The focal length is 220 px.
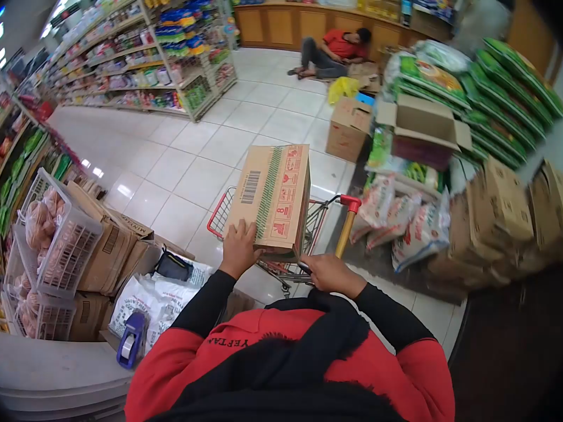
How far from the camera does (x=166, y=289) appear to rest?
66.4cm

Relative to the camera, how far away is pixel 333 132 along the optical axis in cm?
153.1

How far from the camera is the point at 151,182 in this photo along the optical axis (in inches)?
72.67

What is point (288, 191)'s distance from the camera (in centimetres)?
61.0

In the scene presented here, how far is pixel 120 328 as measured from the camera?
0.526 metres

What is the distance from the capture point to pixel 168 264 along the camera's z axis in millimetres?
737

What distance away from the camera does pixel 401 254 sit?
48.72 inches

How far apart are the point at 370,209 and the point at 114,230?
1189 millimetres

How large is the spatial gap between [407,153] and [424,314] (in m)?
1.058

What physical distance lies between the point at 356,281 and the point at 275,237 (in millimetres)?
243

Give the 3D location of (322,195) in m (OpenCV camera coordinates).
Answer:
(0.303, -0.114, 1.588)

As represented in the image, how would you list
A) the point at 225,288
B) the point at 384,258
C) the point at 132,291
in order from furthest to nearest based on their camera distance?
the point at 384,258
the point at 132,291
the point at 225,288

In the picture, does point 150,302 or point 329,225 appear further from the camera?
point 329,225

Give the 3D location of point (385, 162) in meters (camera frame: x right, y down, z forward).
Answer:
(0.633, -0.288, 1.186)

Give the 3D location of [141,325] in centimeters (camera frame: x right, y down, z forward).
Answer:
(-43.8, 36.9, 50.8)

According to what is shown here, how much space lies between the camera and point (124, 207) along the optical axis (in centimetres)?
174.1

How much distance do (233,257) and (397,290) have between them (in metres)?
1.293

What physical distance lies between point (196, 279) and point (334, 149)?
141.7 centimetres

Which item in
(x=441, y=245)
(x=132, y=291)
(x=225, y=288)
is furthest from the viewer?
(x=441, y=245)

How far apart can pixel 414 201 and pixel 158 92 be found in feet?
8.841

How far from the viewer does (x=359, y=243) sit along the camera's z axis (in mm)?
1362

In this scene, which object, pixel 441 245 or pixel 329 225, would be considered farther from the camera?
pixel 329 225

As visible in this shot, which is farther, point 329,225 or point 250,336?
point 329,225
